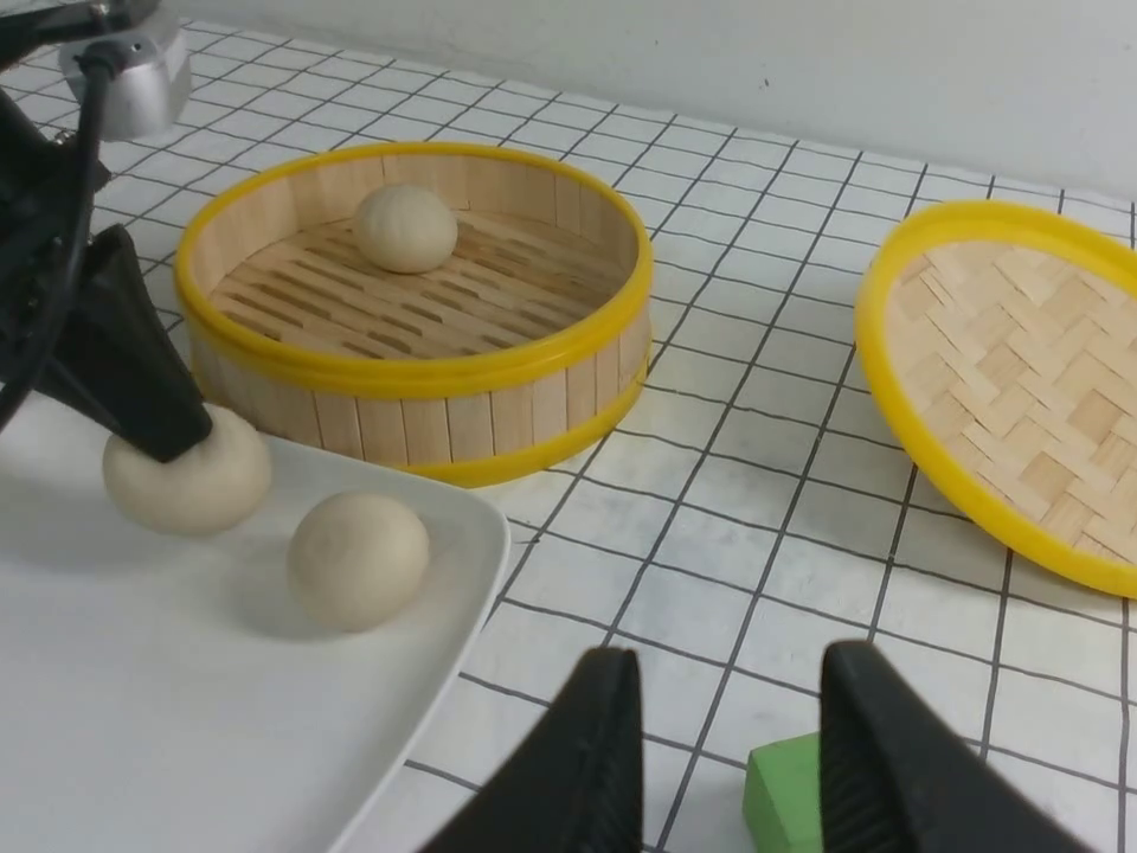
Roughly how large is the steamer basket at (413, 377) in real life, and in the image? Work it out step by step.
Physical size ~ 20.3 cm
Edges: (183, 307), (649, 319)
Size in the image = sqrt((649 - 183)**2 + (319 - 307)**2) = 466 px
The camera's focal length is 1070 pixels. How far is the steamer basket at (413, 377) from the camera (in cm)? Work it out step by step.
Distance from the camera = focal length * physical size / size in the image = 1070 * 20.3 / 466 = 46.6 cm
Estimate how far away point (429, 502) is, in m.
0.438
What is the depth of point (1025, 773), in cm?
37.7
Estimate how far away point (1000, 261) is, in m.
0.526
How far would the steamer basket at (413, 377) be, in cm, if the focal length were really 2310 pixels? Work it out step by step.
Distance from the camera = focal length * physical size / size in the image = 2310 * 20.3 / 466 = 100.6 cm
